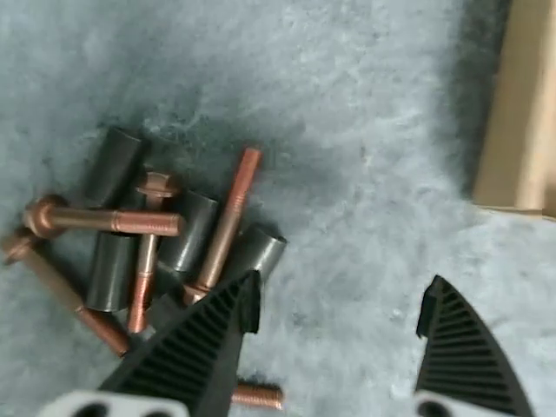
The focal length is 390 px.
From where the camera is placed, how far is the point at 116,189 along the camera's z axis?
0.166 metres

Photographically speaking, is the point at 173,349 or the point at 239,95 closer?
the point at 173,349

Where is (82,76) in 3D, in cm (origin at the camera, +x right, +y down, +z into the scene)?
(-9.2, -5.9, 17.6)

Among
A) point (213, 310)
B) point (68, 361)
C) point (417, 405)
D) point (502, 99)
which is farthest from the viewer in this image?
point (68, 361)

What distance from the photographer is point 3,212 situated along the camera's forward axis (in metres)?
0.181

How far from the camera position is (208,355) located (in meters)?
0.090

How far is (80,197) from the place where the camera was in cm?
17.9

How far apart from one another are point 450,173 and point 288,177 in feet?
0.227

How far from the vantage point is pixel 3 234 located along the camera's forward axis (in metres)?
0.182

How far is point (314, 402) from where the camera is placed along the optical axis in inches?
6.87

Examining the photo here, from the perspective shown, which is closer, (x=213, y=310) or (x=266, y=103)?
(x=213, y=310)

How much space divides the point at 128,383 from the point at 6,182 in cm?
14.9

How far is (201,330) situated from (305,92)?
11.4 centimetres

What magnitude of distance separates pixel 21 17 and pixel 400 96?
0.174m

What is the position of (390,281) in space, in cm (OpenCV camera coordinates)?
(4.5, 3.1, 17.1)

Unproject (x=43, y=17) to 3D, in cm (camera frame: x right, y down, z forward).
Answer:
(-11.0, -8.6, 17.6)

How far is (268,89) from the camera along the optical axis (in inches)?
6.76

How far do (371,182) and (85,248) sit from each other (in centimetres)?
13.2

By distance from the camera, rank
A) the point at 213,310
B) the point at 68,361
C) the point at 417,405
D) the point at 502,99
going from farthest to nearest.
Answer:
the point at 68,361 → the point at 502,99 → the point at 213,310 → the point at 417,405

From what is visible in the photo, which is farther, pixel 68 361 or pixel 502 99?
pixel 68 361

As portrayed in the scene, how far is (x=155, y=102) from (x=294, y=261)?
0.094 meters

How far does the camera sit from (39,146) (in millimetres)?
179

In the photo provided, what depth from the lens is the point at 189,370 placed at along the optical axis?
85mm
